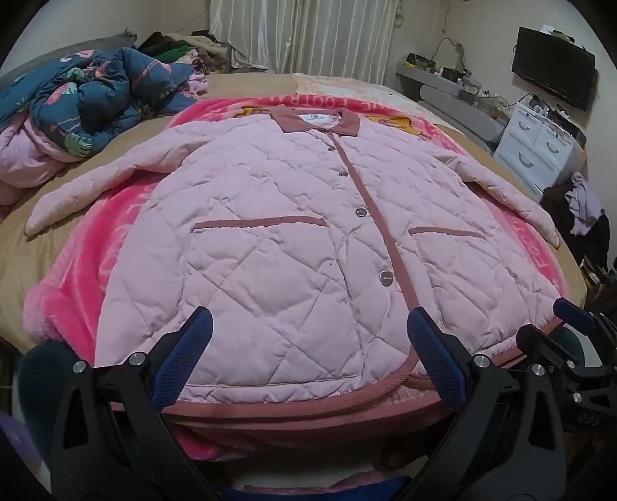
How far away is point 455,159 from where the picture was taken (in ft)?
1.394

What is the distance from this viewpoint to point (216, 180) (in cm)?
30.9

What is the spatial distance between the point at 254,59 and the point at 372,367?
3.007 metres

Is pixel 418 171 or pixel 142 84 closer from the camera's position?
pixel 418 171

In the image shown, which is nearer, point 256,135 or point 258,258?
point 258,258

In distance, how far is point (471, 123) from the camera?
53.23 inches

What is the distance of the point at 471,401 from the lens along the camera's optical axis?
4.5 cm

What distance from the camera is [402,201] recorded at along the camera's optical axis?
31.4 cm

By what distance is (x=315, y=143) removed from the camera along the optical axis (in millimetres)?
439

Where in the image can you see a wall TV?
(551, 66)

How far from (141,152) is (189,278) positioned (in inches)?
12.70

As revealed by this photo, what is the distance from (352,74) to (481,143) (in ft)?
5.933

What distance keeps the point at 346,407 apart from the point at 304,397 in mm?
35

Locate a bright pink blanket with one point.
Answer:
(81, 293)

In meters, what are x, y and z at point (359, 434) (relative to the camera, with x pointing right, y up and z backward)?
(0.049, -0.182, -0.173)

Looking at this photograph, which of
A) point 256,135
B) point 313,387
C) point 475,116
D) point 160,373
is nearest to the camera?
point 160,373

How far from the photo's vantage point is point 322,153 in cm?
40.8

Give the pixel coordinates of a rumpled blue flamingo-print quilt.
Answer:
(96, 100)

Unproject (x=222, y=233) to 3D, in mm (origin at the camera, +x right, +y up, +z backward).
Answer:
(-85, 12, -225)

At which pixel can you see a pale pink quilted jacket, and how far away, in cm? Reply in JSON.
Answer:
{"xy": [293, 239], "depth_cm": 22.7}

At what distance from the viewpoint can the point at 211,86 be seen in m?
1.038
